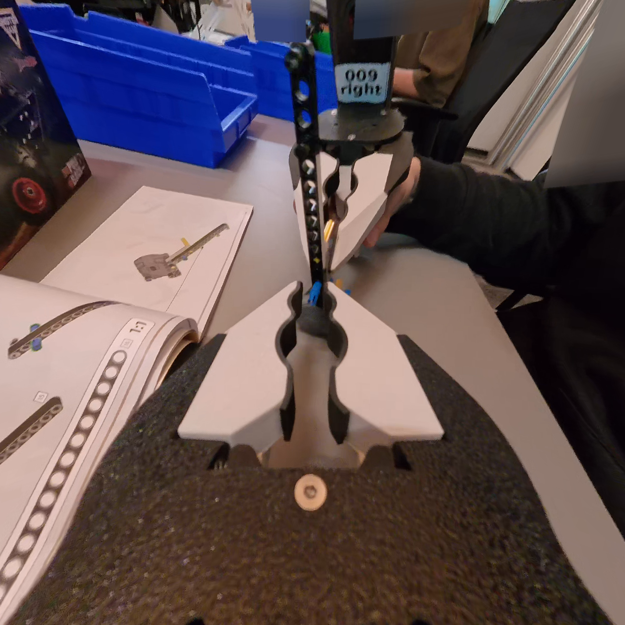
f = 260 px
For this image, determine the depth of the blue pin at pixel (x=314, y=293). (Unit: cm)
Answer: 16
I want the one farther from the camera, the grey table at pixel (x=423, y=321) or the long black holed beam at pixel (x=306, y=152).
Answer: grey table
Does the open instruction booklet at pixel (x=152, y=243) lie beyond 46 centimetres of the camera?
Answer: nope
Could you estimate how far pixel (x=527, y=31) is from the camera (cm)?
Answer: 80
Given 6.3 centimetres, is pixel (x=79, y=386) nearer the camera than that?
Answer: nope
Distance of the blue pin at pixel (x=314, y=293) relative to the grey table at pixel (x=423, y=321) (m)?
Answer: 0.14
